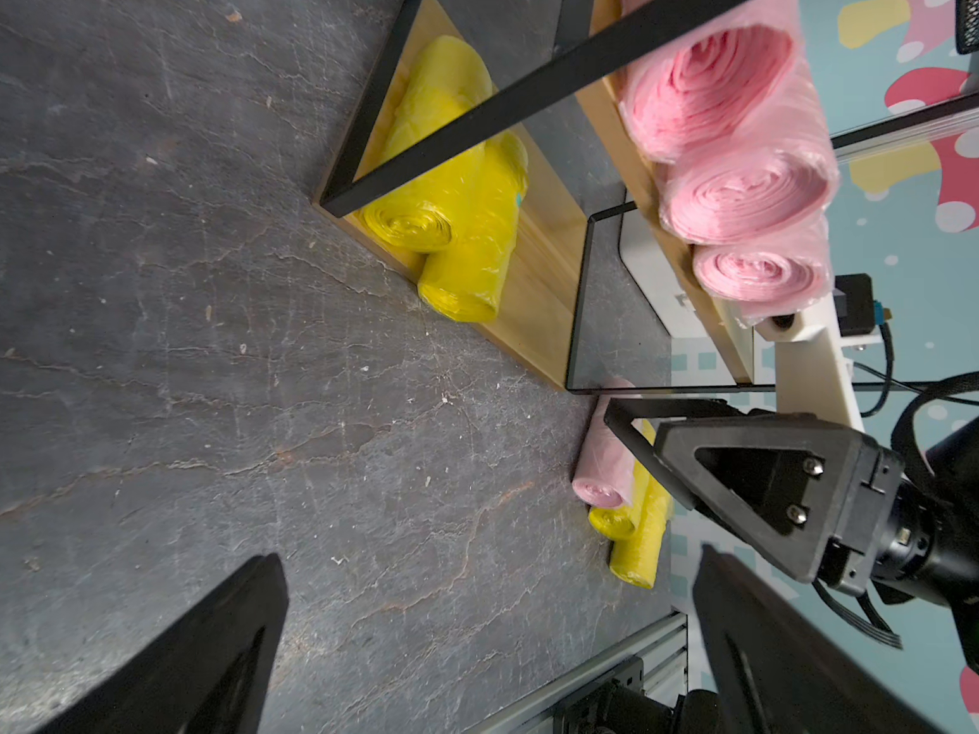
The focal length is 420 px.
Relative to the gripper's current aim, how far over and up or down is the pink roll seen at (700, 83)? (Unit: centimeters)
7.8 cm to the right, 9.7 cm up
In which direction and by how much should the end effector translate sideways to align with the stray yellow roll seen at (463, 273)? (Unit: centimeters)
1.3 cm to the left
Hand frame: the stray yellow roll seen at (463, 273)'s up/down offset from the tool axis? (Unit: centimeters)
0.4 cm up
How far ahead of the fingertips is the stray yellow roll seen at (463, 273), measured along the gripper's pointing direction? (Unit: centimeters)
approximately 19.6 cm
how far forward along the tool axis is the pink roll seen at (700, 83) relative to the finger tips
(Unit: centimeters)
approximately 11.2 cm
